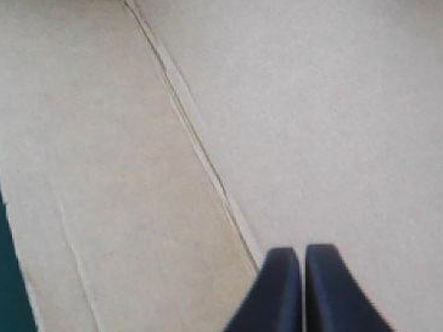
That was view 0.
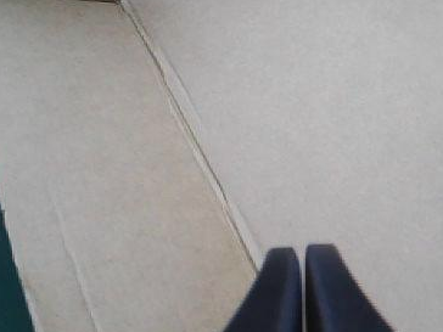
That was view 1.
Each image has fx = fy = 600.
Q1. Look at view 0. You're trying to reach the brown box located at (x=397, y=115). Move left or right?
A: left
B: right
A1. B: right

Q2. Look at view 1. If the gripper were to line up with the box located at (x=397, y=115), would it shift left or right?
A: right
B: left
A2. A: right

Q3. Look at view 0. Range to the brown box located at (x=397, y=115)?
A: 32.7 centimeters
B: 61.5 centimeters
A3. A: 32.7 centimeters

